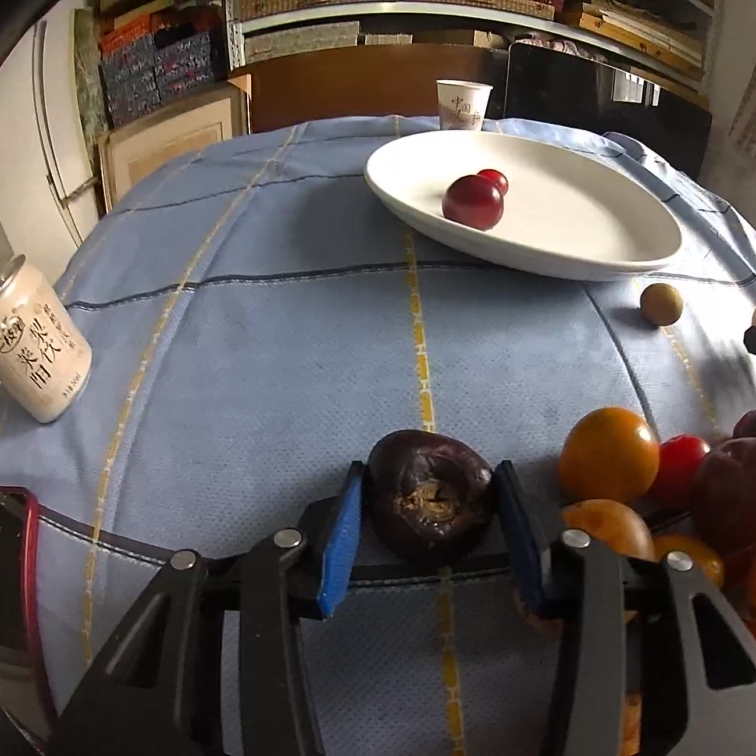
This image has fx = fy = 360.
* **the wrinkled dark purple fruit at pixel (430,499) width across (cm):** 4
* **the wrinkled dark purple fruit at pixel (430,499) distance from viewpoint (cm):** 11
* **the small orange fruit at pixel (608,457) vs the paper cup farther:** paper cup
